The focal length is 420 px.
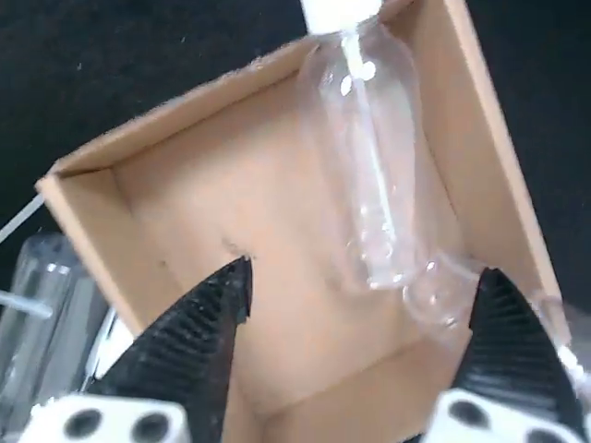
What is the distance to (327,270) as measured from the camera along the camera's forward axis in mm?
211

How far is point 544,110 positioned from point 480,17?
56mm

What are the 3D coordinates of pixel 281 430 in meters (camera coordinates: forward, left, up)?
(0.209, 0.005, -0.106)

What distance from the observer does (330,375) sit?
21.9cm

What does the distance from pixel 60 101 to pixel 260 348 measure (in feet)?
0.479

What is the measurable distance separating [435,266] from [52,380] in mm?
191

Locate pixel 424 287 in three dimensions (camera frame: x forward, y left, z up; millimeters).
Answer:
(216, -69, -36)

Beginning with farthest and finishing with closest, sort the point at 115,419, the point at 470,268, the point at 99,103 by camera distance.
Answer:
the point at 470,268
the point at 99,103
the point at 115,419

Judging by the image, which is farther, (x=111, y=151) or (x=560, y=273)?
(x=560, y=273)

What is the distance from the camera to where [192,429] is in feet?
0.255

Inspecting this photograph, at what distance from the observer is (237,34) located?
0.186 metres

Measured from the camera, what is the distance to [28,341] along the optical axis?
0.631 feet

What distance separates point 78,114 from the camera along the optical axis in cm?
18.3

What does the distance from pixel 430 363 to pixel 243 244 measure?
0.107 metres

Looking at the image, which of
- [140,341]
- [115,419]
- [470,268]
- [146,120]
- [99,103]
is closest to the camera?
[115,419]

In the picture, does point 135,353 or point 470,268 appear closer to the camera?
point 135,353

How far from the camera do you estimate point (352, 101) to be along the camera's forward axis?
0.137 meters

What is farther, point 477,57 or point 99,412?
point 477,57

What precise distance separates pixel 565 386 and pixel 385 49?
10.5 cm

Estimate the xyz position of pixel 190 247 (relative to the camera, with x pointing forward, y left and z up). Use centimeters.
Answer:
(20.0, 4.7, -1.5)

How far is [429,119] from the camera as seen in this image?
191mm

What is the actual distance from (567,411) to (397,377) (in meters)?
0.138

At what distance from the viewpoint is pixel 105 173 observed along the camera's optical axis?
0.609 feet
